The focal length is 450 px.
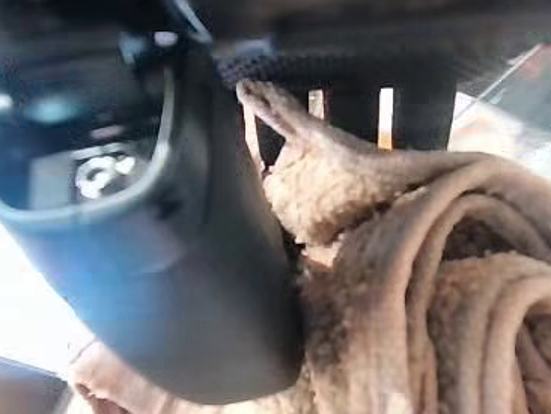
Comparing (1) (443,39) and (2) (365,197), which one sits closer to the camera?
(1) (443,39)

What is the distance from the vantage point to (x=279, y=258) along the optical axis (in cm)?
7.0

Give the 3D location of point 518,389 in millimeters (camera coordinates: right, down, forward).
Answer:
(40, 30, 72)

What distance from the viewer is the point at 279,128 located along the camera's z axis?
8.8cm

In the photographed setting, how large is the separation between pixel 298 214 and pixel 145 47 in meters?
0.041

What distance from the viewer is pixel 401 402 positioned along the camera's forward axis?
0.066 m

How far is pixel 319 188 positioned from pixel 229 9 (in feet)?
0.120

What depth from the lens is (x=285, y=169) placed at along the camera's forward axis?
0.087 m

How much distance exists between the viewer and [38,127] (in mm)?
55

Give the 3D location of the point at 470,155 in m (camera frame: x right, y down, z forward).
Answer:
(0.034, -0.009, 0.076)

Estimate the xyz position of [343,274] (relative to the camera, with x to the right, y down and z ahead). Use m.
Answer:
(0.012, 0.012, 0.077)

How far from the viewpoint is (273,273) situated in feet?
0.223

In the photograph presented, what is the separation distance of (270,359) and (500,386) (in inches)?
1.41

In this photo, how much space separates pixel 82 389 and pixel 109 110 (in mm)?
68

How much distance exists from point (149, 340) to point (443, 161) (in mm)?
55

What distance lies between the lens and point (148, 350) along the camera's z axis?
65 mm

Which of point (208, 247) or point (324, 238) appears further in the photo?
point (324, 238)

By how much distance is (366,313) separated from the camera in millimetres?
71

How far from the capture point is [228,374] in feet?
0.235

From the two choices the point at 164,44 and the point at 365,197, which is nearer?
the point at 164,44
